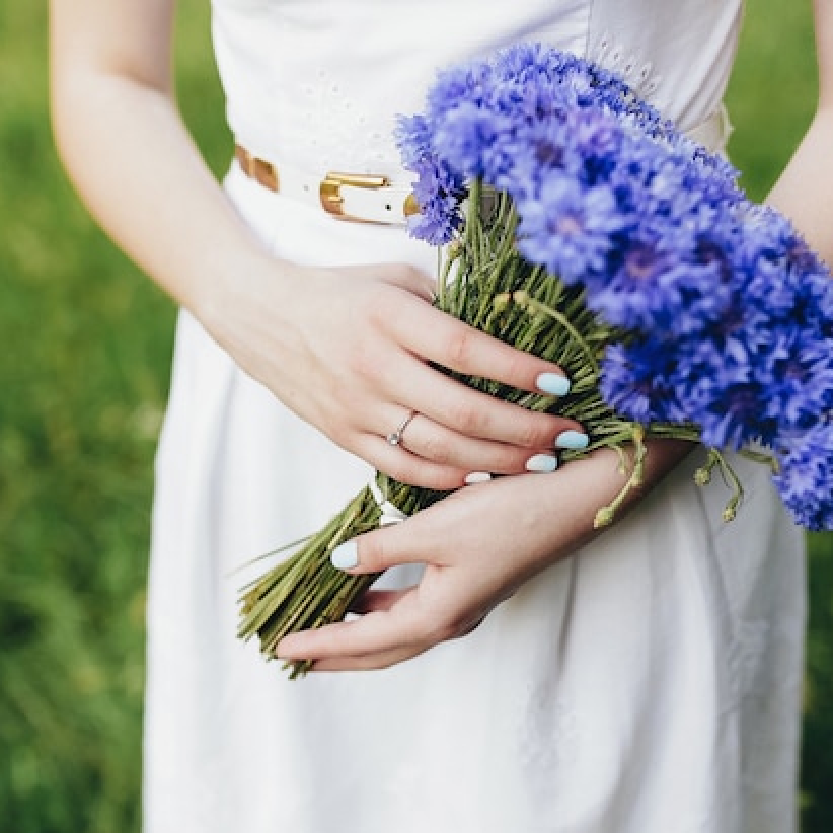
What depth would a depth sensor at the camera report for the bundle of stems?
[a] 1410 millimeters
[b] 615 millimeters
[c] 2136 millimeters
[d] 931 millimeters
[d]

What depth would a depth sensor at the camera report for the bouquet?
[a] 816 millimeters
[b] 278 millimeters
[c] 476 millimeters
[a]

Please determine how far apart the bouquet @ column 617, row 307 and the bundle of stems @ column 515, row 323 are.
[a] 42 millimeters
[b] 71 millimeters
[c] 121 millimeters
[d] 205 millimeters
[c]

